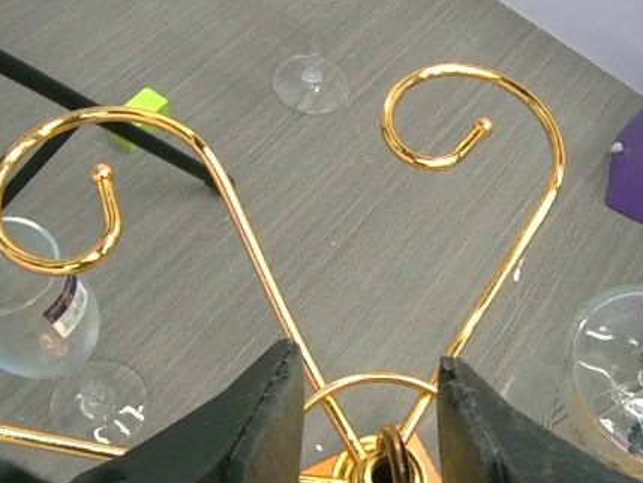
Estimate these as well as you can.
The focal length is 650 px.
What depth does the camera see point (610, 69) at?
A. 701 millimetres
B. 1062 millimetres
A. 701 millimetres
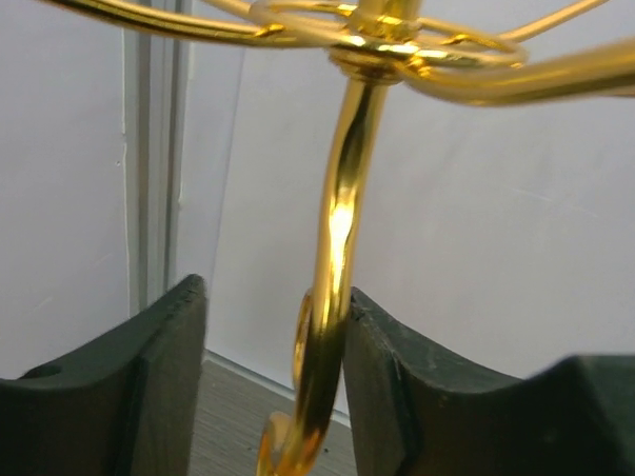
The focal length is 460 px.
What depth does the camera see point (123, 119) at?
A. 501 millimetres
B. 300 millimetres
B. 300 millimetres
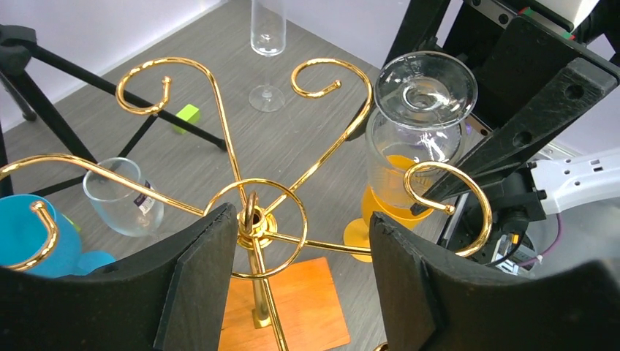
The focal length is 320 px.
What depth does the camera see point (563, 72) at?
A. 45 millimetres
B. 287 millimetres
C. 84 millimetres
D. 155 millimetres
D. 155 millimetres
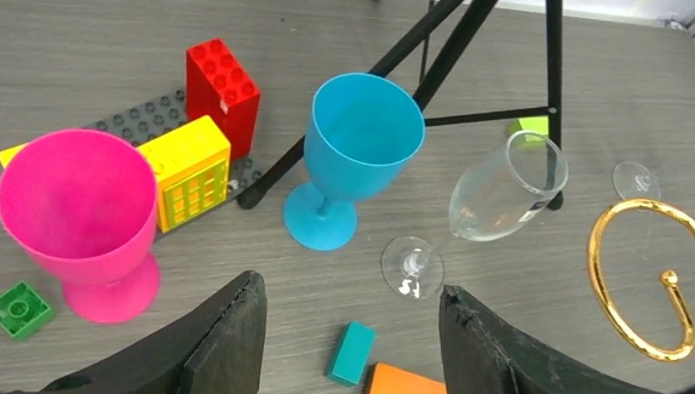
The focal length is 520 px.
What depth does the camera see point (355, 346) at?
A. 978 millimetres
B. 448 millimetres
B. 448 millimetres
